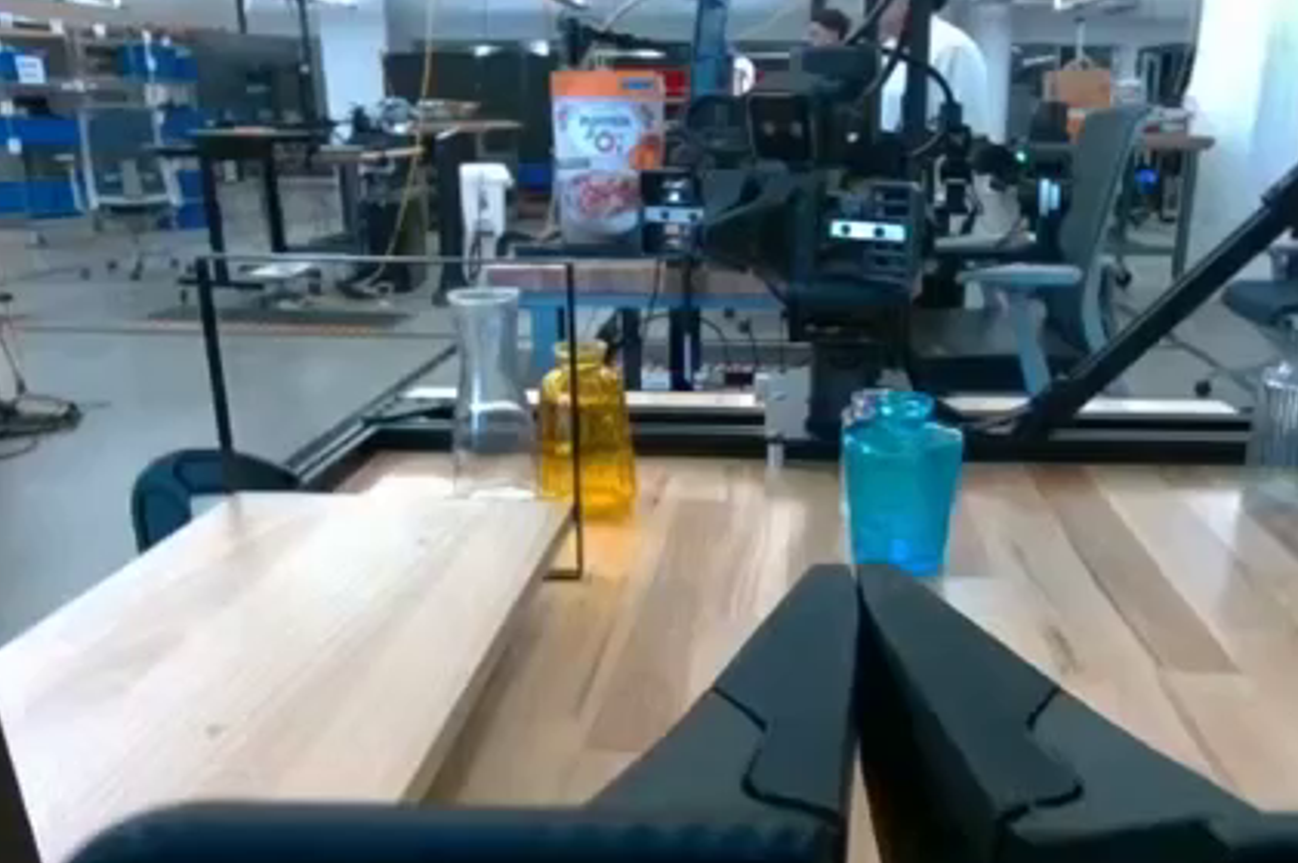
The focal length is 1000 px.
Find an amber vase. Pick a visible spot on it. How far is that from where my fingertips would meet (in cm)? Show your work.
Where the fingertips would meet: at (863, 611), depth ≈ 11.0 cm
Amber vase: at (575, 365), depth ≈ 64.1 cm
Forward = object depth − fingertip depth = 64.1 − 11.0 = 53.1 cm
Right of the fingertips ≈ -13.6 cm
Down from the fingertips ≈ -6.5 cm
Total distance = √(forward² + right² + down²) = √(53.1² + (-13.6)² + (-6.5)²) = 55.2 cm
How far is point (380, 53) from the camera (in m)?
4.287
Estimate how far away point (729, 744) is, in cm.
6.6
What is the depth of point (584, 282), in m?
1.763
